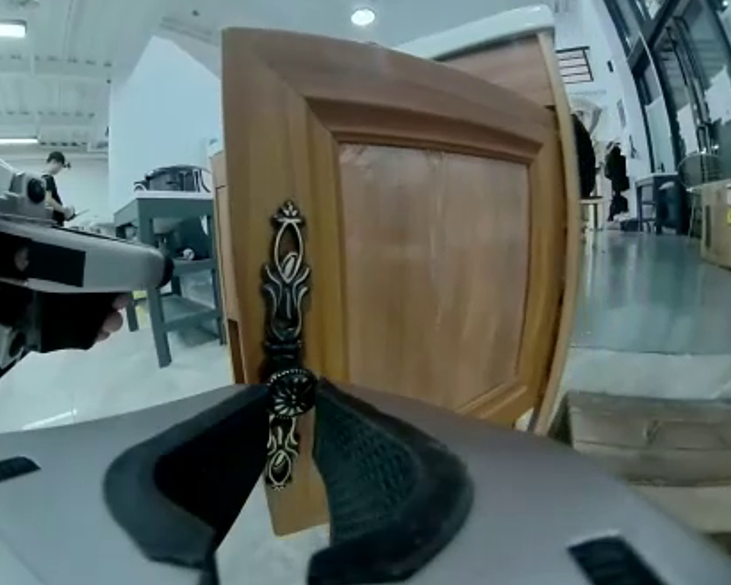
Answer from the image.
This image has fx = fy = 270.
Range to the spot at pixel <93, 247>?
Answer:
roughly 8.6 cm
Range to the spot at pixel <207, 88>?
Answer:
roughly 306.0 cm
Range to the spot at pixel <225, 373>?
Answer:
roughly 98.1 cm
